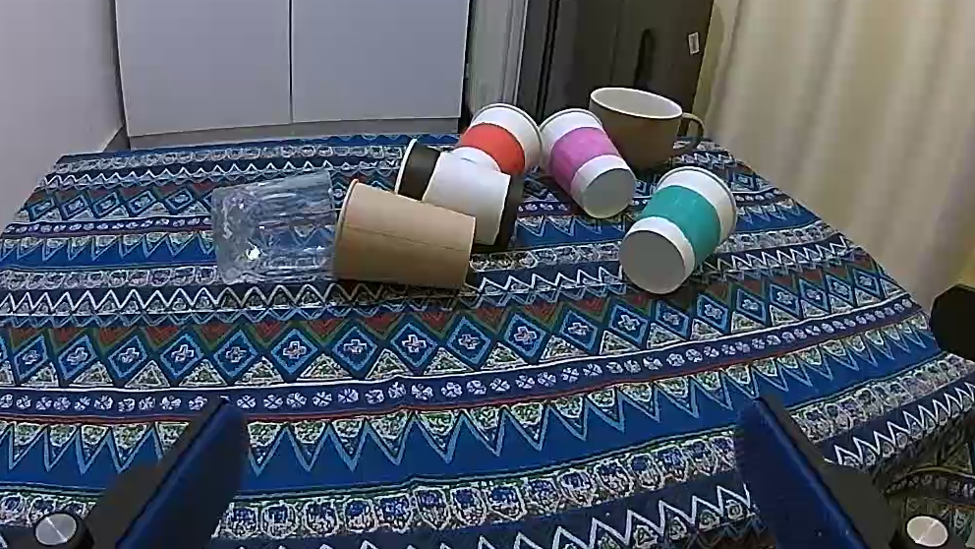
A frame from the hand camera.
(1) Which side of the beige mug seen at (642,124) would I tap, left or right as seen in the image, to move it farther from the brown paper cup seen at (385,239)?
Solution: left
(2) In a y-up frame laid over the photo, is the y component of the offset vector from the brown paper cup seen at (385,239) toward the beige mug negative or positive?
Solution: positive
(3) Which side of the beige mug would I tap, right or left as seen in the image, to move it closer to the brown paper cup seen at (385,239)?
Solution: right
